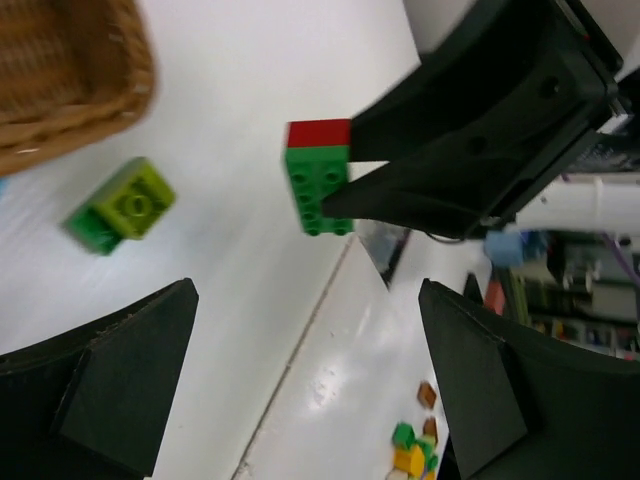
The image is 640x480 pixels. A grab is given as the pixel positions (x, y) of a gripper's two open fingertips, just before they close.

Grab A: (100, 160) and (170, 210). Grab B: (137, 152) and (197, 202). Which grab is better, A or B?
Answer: A

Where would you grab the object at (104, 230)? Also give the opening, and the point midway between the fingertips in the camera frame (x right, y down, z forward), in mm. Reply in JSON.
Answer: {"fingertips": [[89, 174], [149, 235]], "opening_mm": 55, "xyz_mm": [-134, -22, 258]}

